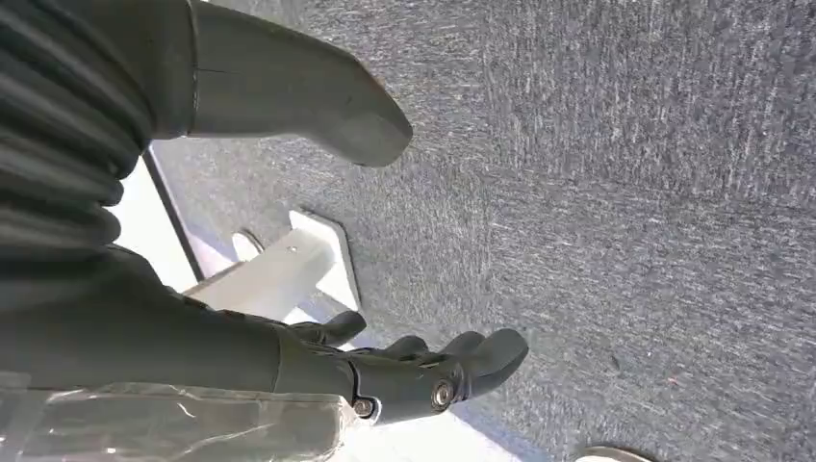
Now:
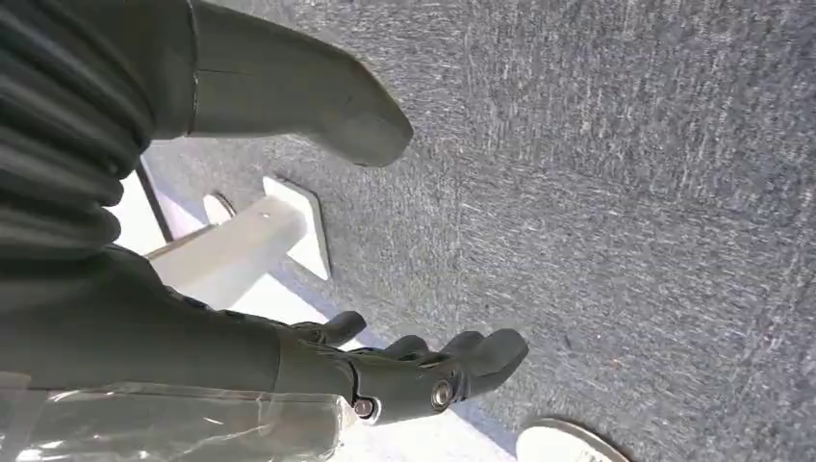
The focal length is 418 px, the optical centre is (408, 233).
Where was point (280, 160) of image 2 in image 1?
[305, 193]
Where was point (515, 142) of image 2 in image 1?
[542, 156]
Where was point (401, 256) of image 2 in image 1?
[431, 281]
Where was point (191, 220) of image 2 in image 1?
[220, 259]
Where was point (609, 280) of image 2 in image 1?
[656, 292]
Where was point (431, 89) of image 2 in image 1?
[452, 109]
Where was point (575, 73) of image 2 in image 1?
[601, 80]
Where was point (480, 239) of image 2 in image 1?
[513, 258]
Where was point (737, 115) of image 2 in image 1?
[785, 106]
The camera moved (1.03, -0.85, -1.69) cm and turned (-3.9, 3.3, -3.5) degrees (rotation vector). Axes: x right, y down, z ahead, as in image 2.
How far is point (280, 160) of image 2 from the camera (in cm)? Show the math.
Same point in image 1: (305, 193)
Lens distortion: small
Without the rotation = (305, 193) rotated by (3.9, -3.3, 3.5) degrees = (282, 156)
Disparity in y = 156 - 160 = -4 px, too small to triangulate
Estimated depth ~ 135.4 cm
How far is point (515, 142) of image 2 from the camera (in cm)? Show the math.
Same point in image 1: (542, 156)
Lens distortion: small
Without the rotation = (542, 156) rotated by (3.9, -3.3, 3.5) degrees = (523, 135)
Disparity in x = 523 - 515 = 8 px, too small to triangulate
Estimated depth ~ 72.8 cm
